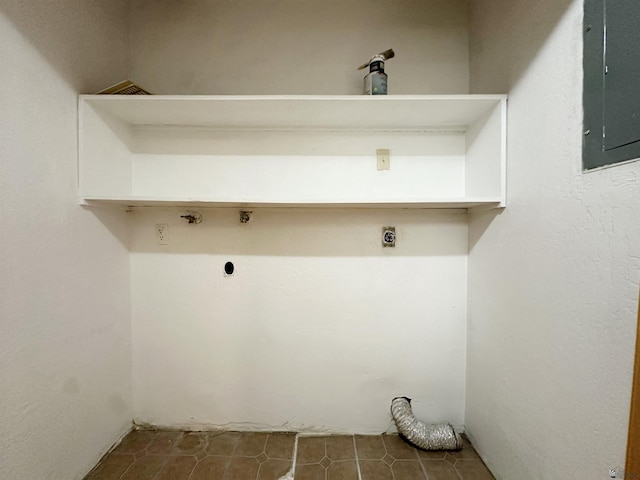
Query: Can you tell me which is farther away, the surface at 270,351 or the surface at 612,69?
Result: the surface at 270,351
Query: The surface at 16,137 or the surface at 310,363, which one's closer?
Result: the surface at 16,137
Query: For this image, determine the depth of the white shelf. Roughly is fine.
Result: about 1.3 meters
